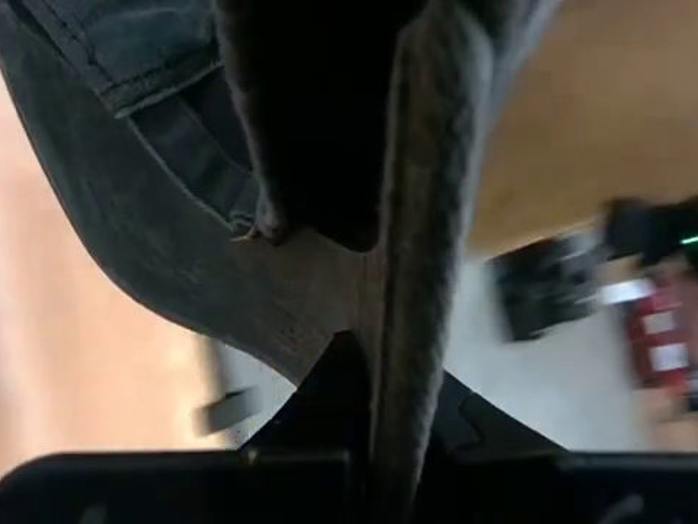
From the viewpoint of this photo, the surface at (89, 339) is 353 millimetres away.
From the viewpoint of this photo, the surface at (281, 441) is 60 millimetres away.
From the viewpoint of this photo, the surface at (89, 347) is 352 millimetres away.
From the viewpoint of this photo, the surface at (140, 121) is 141 millimetres away.
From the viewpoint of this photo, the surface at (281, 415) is 67 millimetres away.
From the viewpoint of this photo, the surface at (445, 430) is 64 millimetres away.
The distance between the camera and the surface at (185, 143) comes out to 144 millimetres.
